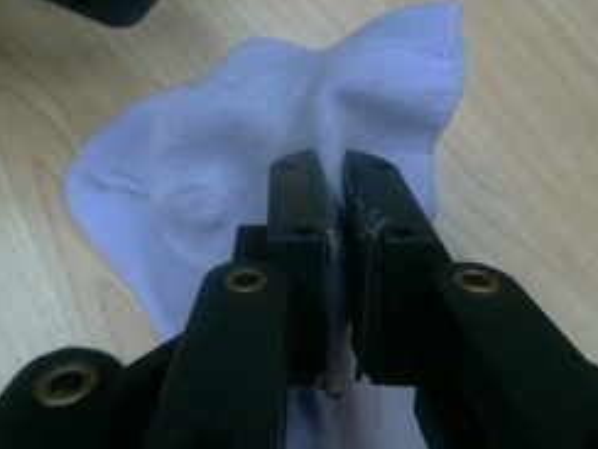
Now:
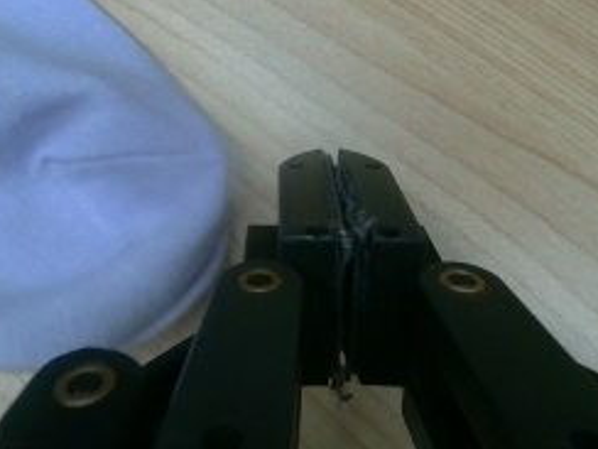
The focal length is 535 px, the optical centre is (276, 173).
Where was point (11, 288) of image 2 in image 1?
out of view
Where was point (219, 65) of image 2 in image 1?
hidden
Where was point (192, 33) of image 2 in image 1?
hidden
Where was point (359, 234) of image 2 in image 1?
on the gripper
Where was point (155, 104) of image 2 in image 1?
hidden
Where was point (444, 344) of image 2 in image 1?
on the gripper
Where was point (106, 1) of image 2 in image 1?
hidden
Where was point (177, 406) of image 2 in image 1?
on the gripper
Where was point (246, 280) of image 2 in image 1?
on the gripper
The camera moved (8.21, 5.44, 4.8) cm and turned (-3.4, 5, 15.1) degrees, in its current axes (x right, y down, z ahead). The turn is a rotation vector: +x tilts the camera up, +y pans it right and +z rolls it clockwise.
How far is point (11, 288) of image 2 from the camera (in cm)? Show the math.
Match in image 1: out of view, so can't triangulate
Depth ≈ 8.7 cm
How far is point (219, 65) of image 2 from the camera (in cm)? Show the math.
Match in image 1: hidden, so can't triangulate
Depth ≈ 13.1 cm
